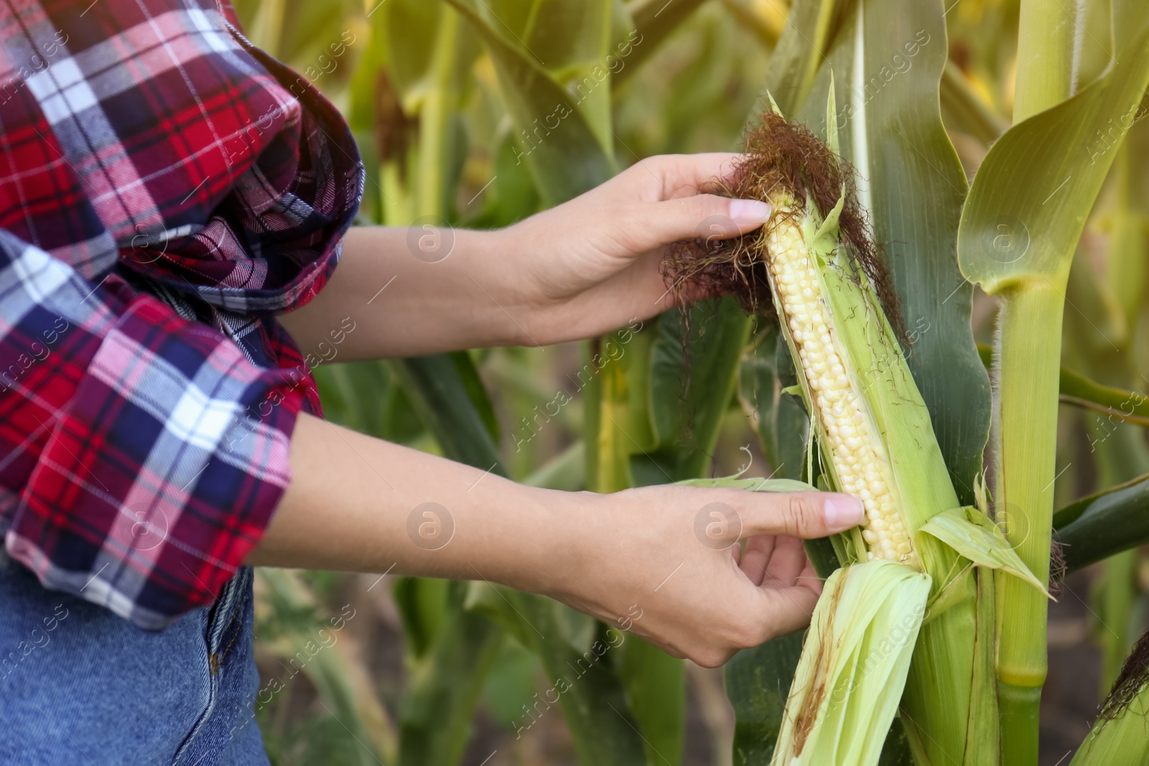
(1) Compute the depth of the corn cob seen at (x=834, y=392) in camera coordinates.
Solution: The corn cob seen at (x=834, y=392) sits about 443 mm away.
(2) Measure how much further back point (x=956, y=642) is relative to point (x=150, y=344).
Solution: About 98 mm.
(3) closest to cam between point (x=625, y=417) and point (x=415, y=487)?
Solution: The nearer one is point (x=415, y=487).
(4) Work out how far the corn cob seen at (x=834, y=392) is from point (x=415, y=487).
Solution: It's about 178 mm.
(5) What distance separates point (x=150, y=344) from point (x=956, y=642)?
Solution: Estimated: 327 mm.
